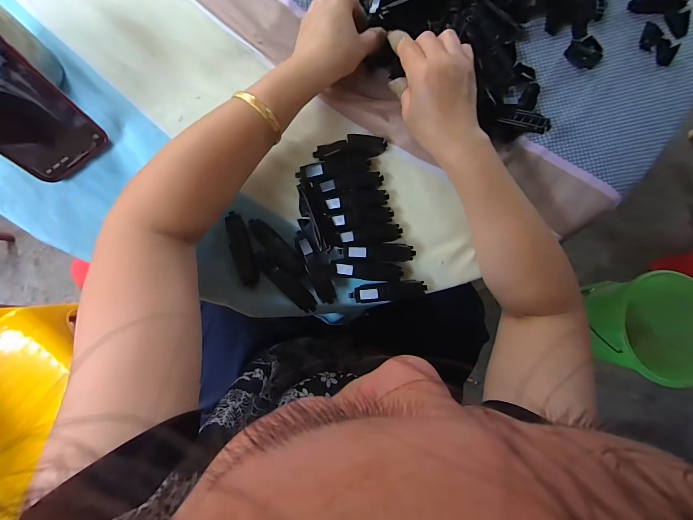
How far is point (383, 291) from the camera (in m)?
0.32
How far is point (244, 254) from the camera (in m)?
0.31
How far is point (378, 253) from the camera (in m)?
0.32
